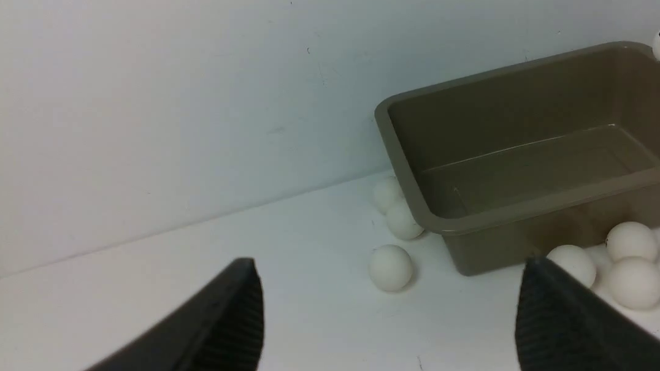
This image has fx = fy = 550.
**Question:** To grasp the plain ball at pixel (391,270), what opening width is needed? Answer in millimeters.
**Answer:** 41 mm

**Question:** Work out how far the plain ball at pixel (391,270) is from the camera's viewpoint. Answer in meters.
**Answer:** 0.507 m

